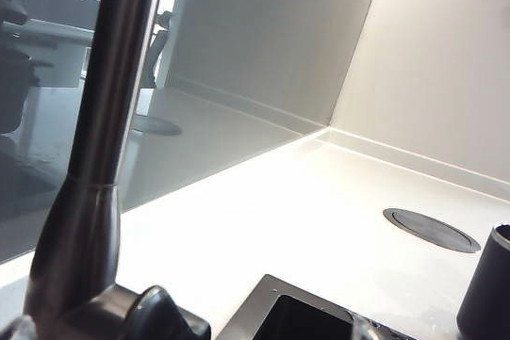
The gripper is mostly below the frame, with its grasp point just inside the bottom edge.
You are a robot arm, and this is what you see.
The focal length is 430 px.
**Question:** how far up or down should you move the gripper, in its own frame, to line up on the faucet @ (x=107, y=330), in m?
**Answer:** Down 0.080 meters

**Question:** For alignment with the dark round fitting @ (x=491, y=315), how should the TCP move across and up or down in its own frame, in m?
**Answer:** Right 0.249 meters, then down 0.240 meters

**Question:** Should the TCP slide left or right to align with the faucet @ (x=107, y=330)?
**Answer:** Left

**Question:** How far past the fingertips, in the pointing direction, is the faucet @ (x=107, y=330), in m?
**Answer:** 0.067 meters

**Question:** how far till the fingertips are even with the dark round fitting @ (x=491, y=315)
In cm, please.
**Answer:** 21.9 centimeters

